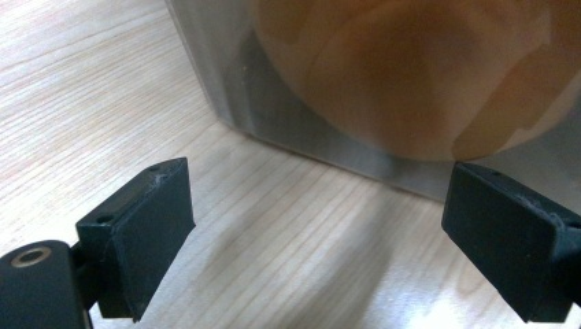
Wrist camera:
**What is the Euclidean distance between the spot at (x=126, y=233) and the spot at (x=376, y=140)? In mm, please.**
74 millimetres.

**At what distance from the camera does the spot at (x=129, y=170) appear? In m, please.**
0.13 metres.

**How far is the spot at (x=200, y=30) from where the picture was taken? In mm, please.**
83 millimetres.

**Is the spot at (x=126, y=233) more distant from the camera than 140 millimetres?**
No.

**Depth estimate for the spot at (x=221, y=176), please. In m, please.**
0.13 metres.

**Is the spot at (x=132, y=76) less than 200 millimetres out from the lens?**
Yes.

